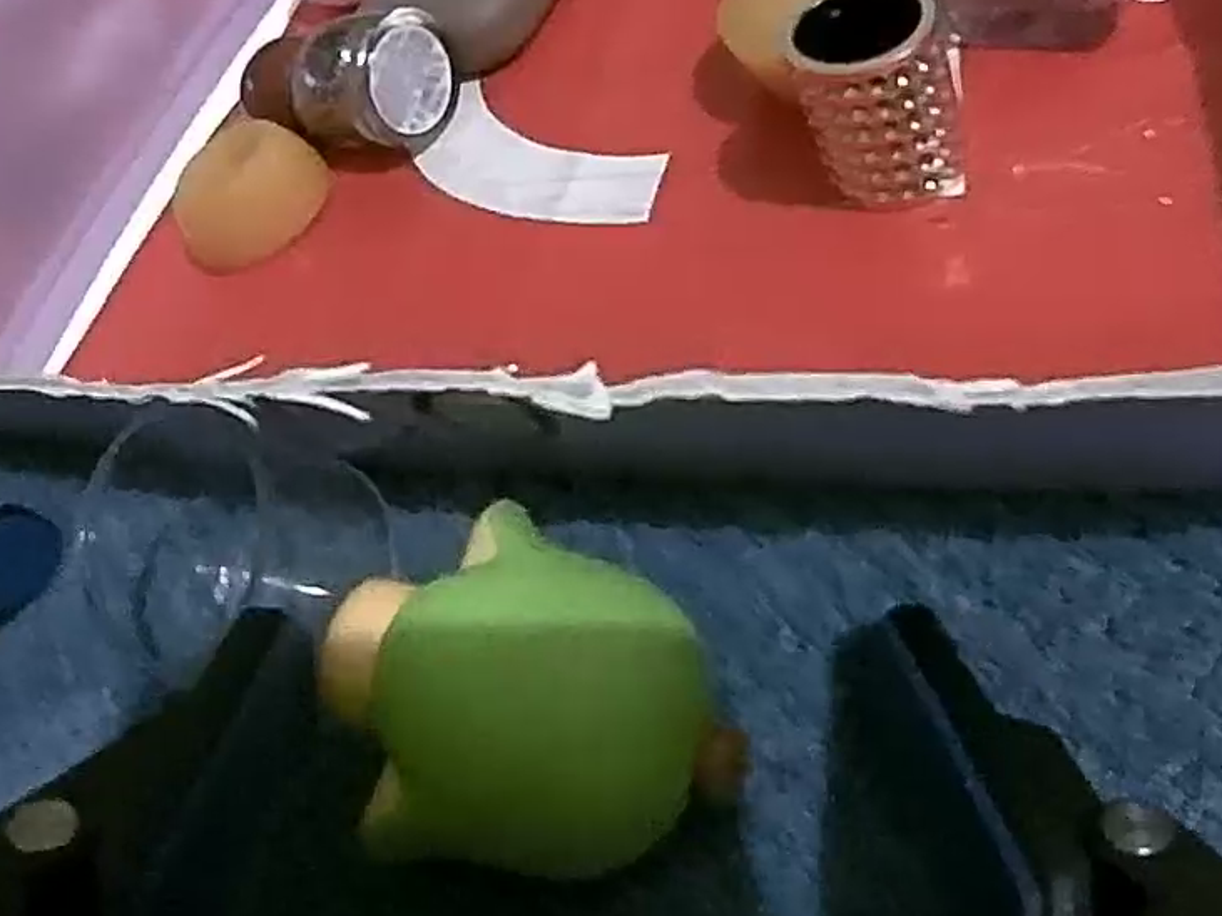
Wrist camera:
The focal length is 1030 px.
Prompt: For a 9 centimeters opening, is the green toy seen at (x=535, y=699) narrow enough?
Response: Yes

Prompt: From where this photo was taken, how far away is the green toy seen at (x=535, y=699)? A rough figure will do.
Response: Looks like 0.11 meters.

